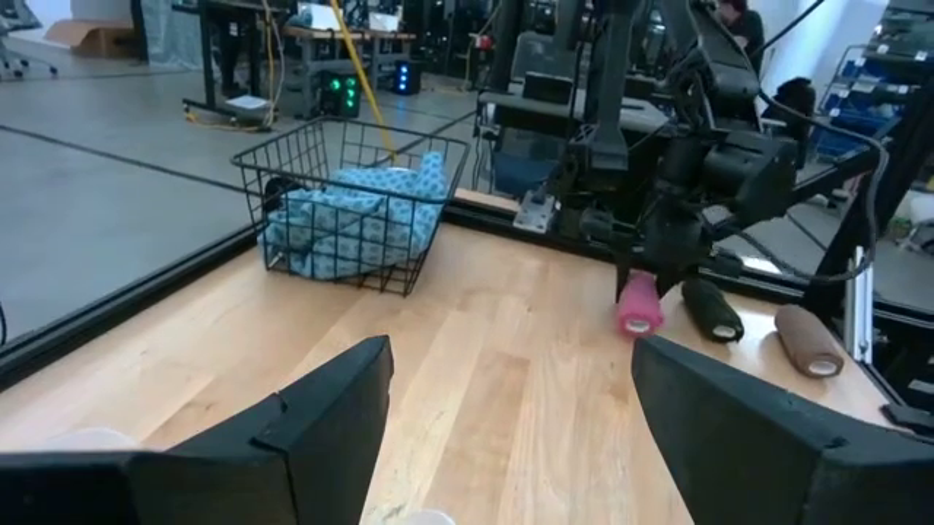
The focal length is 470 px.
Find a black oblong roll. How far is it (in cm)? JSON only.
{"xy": [714, 309], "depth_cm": 54.7}
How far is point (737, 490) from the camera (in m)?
0.072
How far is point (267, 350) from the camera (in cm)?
40.5
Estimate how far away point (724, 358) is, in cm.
51.2
